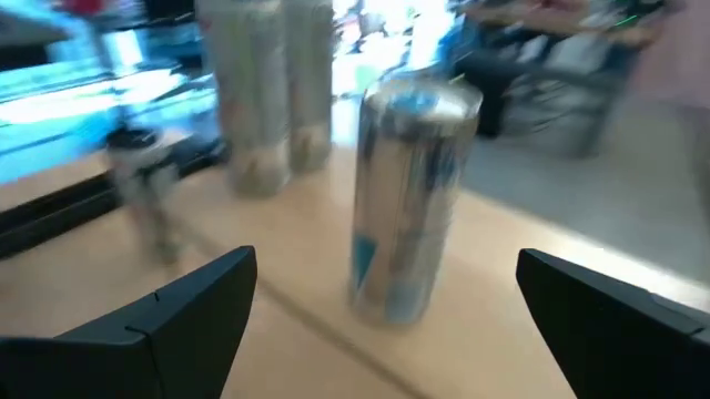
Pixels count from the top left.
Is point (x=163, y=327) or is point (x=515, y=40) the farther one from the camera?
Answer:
Point (x=515, y=40).
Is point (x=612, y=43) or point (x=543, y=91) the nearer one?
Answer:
Point (x=612, y=43).
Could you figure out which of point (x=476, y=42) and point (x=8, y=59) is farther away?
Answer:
Point (x=476, y=42).
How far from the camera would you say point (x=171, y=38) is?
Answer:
About 2.35 m.
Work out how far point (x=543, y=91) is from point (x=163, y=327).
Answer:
About 3.46 m.
